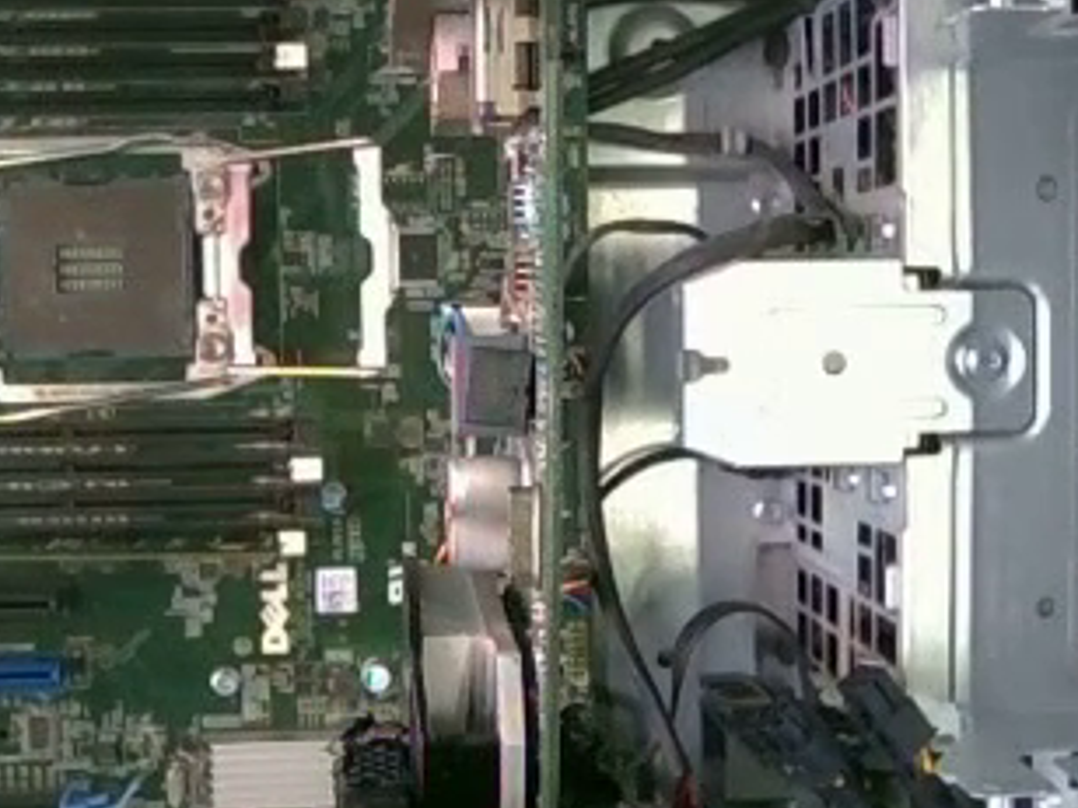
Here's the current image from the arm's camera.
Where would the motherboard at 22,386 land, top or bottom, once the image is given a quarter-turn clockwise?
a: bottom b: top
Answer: b
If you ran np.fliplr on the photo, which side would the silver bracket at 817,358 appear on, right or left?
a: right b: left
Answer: b
